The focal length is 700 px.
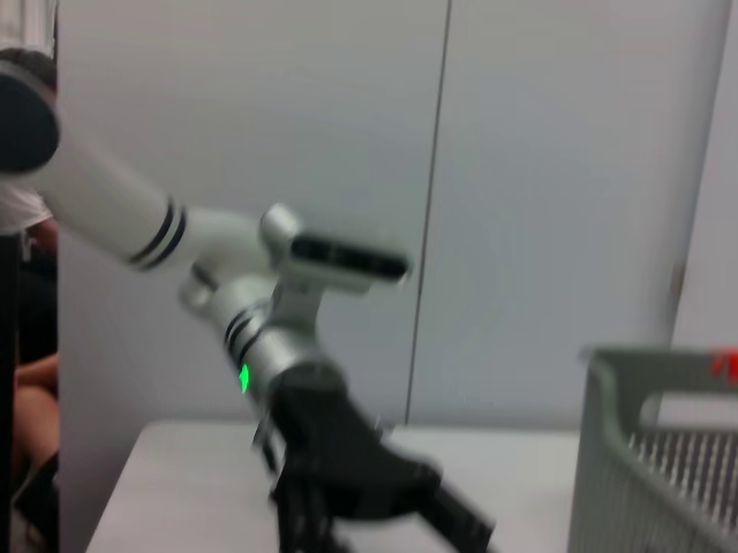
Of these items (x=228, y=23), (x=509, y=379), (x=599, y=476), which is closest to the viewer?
(x=599, y=476)

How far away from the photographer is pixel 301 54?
0.74m

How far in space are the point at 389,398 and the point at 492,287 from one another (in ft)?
0.59

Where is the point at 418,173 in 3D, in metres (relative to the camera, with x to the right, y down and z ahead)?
(0.047, -0.119, 0.781)

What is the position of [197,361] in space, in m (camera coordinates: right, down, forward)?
(-0.201, 0.092, 0.789)

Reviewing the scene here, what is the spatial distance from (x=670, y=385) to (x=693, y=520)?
7.93 inches

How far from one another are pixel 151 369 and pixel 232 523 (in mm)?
261

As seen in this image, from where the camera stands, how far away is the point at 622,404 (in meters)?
0.52

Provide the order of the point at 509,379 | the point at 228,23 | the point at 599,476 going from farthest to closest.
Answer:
1. the point at 509,379
2. the point at 228,23
3. the point at 599,476

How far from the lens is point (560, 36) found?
77.1 centimetres

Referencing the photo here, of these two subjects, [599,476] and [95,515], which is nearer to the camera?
[599,476]

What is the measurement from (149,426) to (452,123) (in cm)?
46.8

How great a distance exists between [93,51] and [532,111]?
0.47 meters

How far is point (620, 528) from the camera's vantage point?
41.7 cm

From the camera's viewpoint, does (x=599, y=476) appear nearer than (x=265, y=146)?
Yes

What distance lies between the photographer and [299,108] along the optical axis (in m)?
0.75

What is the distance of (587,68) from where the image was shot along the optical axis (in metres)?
0.78

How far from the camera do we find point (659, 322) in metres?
0.86

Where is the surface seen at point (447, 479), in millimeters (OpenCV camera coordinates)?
(70, 196, 684)

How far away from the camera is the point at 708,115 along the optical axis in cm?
80.5

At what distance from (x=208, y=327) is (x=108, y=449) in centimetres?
17.8

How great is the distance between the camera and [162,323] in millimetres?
774
